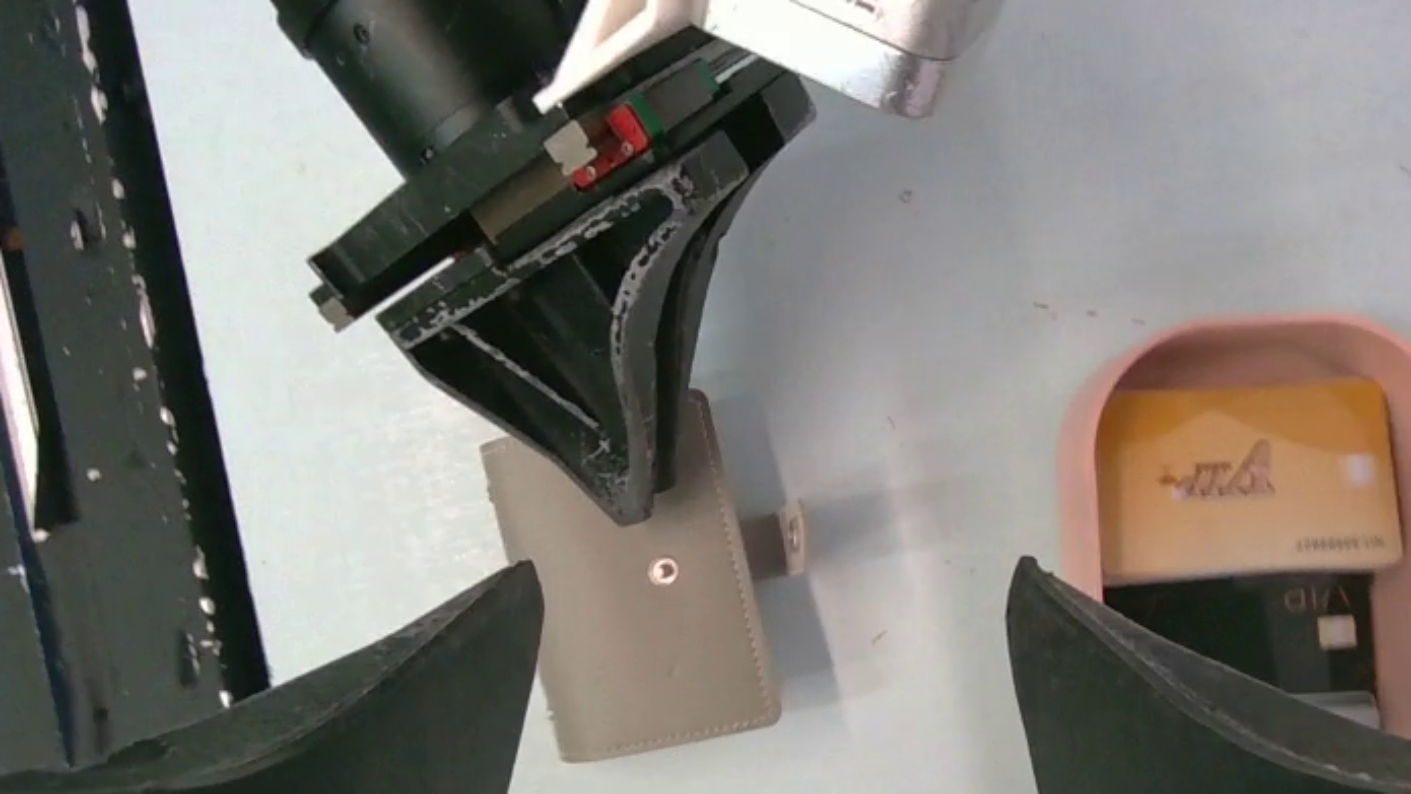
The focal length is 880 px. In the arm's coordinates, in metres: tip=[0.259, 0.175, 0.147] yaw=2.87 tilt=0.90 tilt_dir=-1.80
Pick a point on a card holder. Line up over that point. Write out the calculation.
Card holder: at (656, 675)
Spot straight below the gripper: (797, 540)
Offset right in the image ≈ -0.041 m
Offset up in the image ≈ -0.039 m
Image right, in the arm's axes = (cos(yaw), sin(yaw)) = (cos(2.87), sin(2.87)) = (-0.963, 0.268)
Image up, in the arm's axes = (-sin(yaw), cos(yaw)) = (-0.268, -0.963)
Move = offset right × image right + offset up × image up = -0.041 × (-0.963, 0.268) + (-0.039) × (-0.268, -0.963) = (0.050, 0.027) m
Goal = tip + move = (0.259, 0.175) + (0.050, 0.027) = (0.309, 0.202) m
Distance to move = √(0.050² + 0.027²) = 0.057 m
Lined up before the move (within 0.02 m)? 0.057 ≥ 0.02, so no
